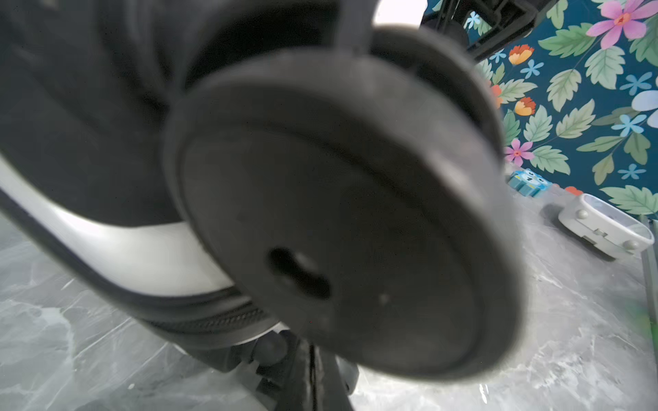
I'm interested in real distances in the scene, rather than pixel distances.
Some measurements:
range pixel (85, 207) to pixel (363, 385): 210 mm
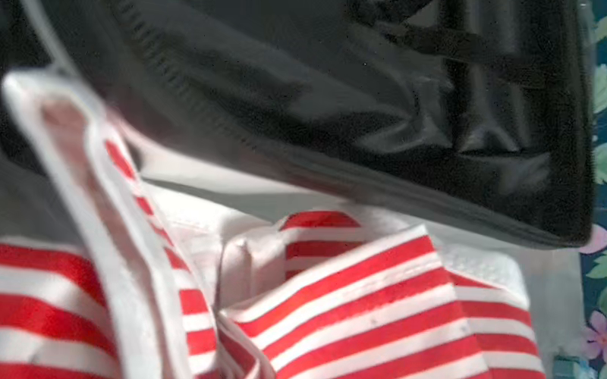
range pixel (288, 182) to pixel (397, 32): 237 mm
